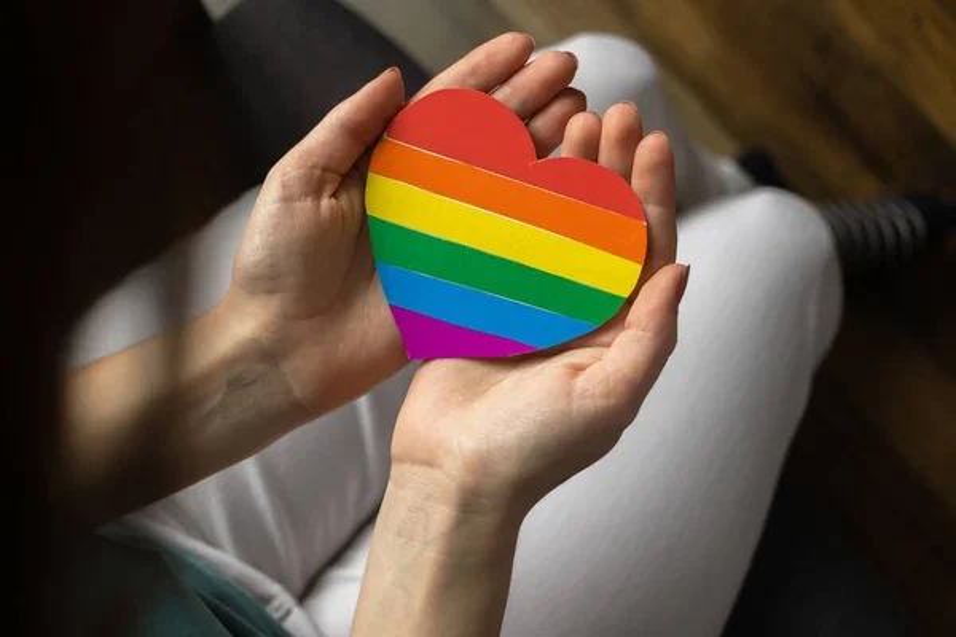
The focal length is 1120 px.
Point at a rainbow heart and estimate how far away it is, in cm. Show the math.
Pixel: (496, 233)
Endpoints: (372, 156), (617, 309)
Size in pixels = √((617 − 372)² + (309 − 156)²) = 289 px
Physical size ≈ 10.7 cm
Depth = focal length × physical size / size in pixels = 1120 × 10.7 / 289 = 41.5 cm
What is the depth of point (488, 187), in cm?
41.6
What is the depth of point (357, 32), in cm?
47.6
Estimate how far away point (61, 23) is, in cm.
31.0
